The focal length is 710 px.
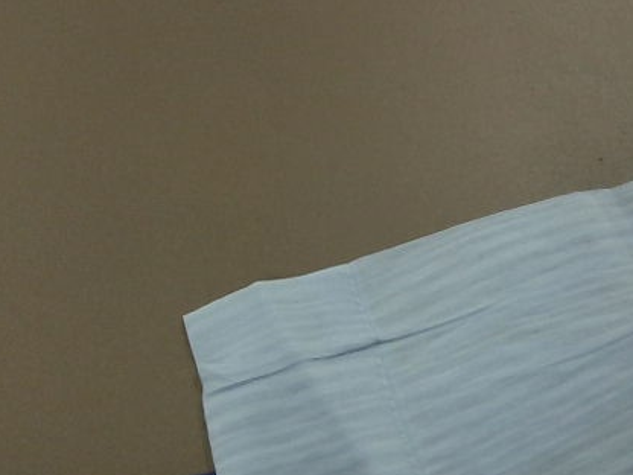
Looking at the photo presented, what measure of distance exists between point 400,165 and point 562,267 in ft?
0.19

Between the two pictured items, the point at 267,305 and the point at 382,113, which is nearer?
the point at 267,305

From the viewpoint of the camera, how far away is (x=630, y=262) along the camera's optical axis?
209 millimetres

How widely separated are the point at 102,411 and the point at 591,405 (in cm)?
12.7

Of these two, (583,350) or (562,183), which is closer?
(583,350)

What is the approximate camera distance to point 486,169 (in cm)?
22.5

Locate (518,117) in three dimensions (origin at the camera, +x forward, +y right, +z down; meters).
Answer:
(0.237, 0.068, -0.040)

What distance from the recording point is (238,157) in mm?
225

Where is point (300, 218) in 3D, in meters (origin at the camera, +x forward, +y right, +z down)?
(0.214, -0.005, -0.006)

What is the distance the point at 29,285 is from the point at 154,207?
4.1cm

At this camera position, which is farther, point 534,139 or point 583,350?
point 534,139

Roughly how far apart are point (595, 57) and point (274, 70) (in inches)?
4.53

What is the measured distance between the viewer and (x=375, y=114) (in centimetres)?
23.6

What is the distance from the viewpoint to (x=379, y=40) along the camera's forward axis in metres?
0.26

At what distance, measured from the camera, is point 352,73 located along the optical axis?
0.806 ft

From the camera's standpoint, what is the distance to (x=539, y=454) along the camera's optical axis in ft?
0.58

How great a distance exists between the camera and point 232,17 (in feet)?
0.85

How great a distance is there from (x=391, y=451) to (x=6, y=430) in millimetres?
97

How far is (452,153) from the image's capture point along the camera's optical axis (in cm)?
22.9

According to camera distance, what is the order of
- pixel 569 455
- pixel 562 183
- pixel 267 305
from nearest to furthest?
pixel 569 455 < pixel 267 305 < pixel 562 183

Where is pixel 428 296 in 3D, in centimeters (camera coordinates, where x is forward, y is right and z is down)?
(20.1, 3.2, 1.7)

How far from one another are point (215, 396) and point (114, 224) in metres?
0.06

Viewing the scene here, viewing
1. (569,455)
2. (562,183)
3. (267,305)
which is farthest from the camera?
(562,183)
